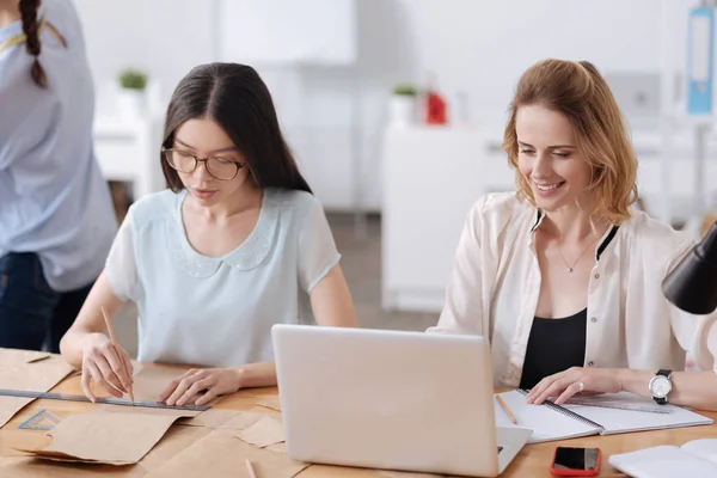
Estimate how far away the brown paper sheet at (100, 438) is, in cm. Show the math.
Endpoints: (21, 450), (180, 415)
Physical size ≈ 24.8 cm
Apparent size = √((180 − 21)² + (450 − 415)²) = 163 px
Focal length ≈ 1620 px
Depth = focal length × physical size / apparent size = 1620 × 24.8 / 163 = 246.5 cm
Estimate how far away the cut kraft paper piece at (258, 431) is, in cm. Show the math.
Endpoints: (238, 437), (282, 426)
Physical size ≈ 7.0 cm
Apparent size = √((282 − 238)² + (437 − 426)²) = 45 px
Depth = focal length × physical size / apparent size = 1620 × 7.0 / 45 = 252.0 cm
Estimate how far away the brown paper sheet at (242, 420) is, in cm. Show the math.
Endpoints: (219, 428), (265, 415)
Physical size ≈ 7.5 cm
Apparent size = √((265 − 219)² + (428 − 415)²) = 48 px
Depth = focal length × physical size / apparent size = 1620 × 7.5 / 48 = 253.1 cm
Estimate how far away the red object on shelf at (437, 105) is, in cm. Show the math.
Endpoints: (435, 91), (436, 125)
Physical size ≈ 13.1 cm
Apparent size = √((436 − 435)² + (125 − 91)²) = 34 px
Depth = focal length × physical size / apparent size = 1620 × 13.1 / 34 = 624.2 cm
